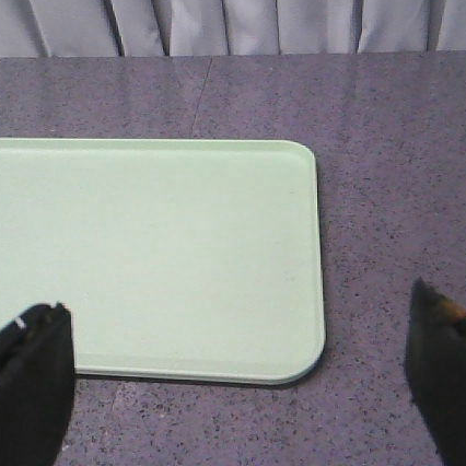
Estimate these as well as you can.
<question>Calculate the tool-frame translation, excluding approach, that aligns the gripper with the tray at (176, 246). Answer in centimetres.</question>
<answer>4.4 cm left, 12.1 cm down</answer>
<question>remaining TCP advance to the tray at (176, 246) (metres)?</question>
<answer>About 0.288 m</answer>
